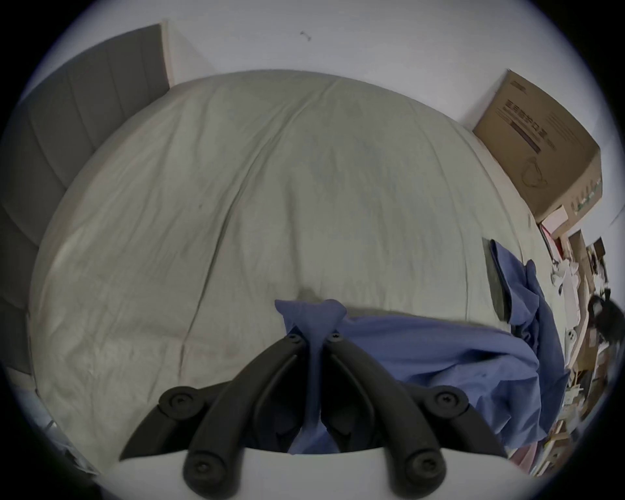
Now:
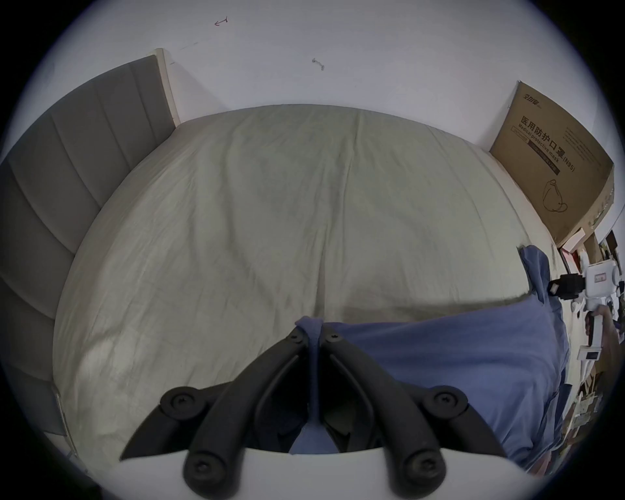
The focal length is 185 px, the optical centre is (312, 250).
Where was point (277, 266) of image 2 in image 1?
[223, 150]
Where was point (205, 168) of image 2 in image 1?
[189, 108]
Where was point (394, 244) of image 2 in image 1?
[327, 144]
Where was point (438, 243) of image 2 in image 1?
[376, 152]
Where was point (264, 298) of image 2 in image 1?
[206, 168]
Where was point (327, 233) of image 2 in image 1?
[270, 134]
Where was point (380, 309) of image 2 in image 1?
[300, 177]
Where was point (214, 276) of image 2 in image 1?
[175, 160]
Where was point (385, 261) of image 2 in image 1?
[314, 151]
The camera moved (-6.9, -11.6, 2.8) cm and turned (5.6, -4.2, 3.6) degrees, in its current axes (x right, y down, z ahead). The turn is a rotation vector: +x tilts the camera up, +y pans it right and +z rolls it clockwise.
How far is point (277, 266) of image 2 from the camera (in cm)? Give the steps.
Match in image 1: (223, 150)
Lens distortion: too large to triangulate
Depth ≈ 18.8 cm
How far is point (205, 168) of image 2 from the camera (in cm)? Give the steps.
Match in image 1: (189, 108)
Lens distortion: too large to triangulate
Depth ≈ 28.6 cm
